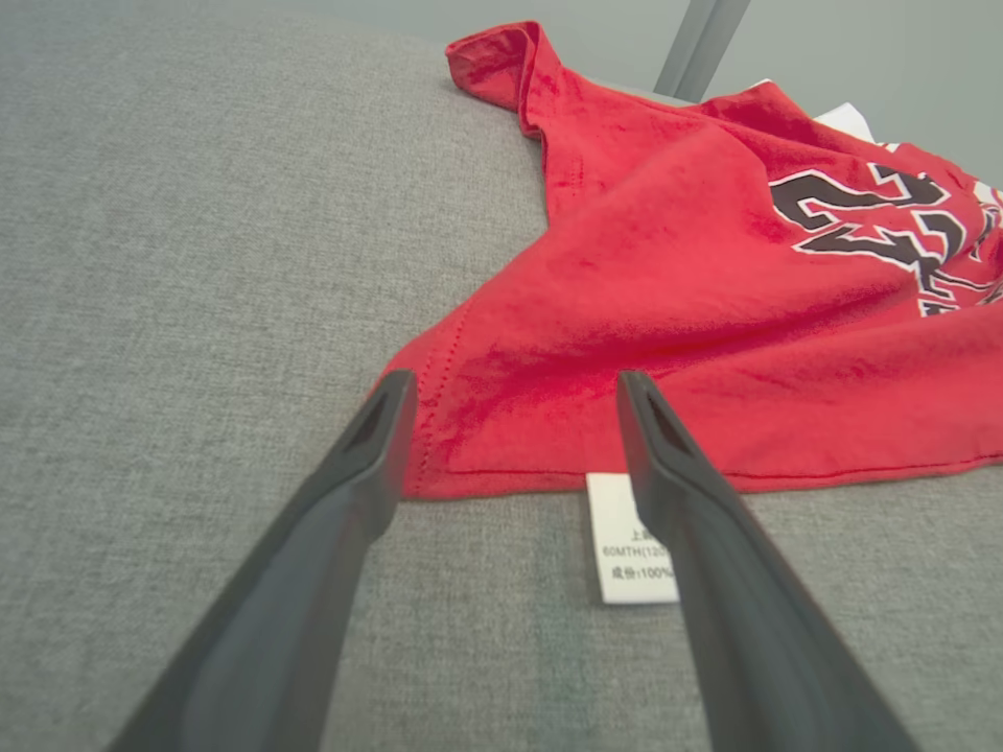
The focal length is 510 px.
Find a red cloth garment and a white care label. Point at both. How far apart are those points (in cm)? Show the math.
Red cloth garment: pixel (883, 332), depth ≈ 18.2 cm
White care label: pixel (637, 581), depth ≈ 12.3 cm
Offset across the image ≈ 12.4 cm
Depth offset = 18.2 - 12.3 = 5.9 cm
Total distance = sqrt(offset across the image^2 + depth offset^2) = sqrt(12.4^2 + 5.9^2) = 13.7 cm
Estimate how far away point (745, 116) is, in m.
0.280
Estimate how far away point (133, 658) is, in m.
0.096
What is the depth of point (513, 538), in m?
0.125
